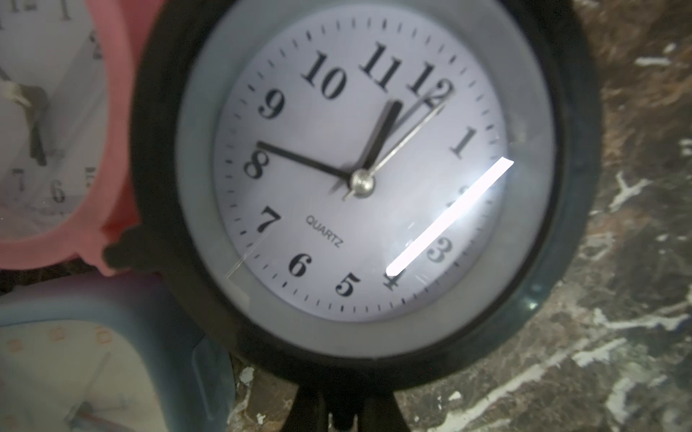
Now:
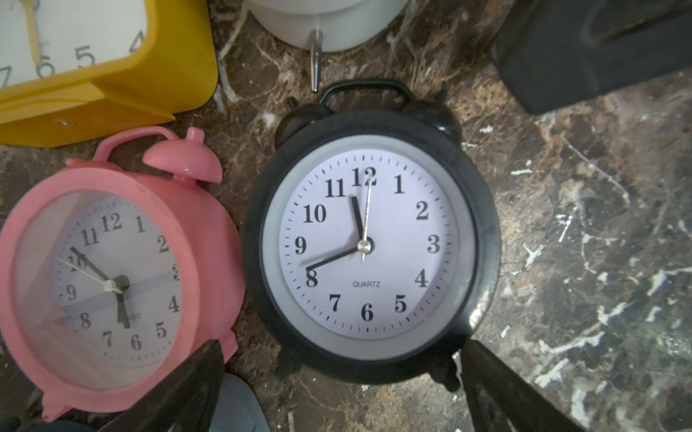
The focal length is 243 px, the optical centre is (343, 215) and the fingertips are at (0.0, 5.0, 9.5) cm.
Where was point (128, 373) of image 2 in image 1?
[44, 228]
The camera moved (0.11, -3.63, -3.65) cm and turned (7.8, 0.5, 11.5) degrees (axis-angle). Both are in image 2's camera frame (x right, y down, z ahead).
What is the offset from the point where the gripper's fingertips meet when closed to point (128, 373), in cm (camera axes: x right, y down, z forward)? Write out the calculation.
Same point in image 1: (44, 228)
Lens distortion: small
With the camera's turn undone = (44, 228) rotated by (-7.8, -0.5, -11.5) degrees = (41, 325)
Parallax in x = 41 - 128 = -87 px
Pixels from centre = 41 - 343 = -302 px
Depth = (focal length × move right - pixels from centre × move ahead) / parallax = (243 × 0.11 - (-302) × (-3.65)) / (-87) = (26.73 - 1102.3) / (-87) = -1075.57 / (-87) = 12.4 cm
Right of the camera ≈ -11.0 cm
Down from the camera ≈ 7.6 cm
Offset = (right, down, depth) - fingertips = (-11.0, 7.6, 12.4) - (0.0, 5.0, 9.5) = (-11.0, 2.6, 2.9) cm
Would the fingertips close on that exact spot? no
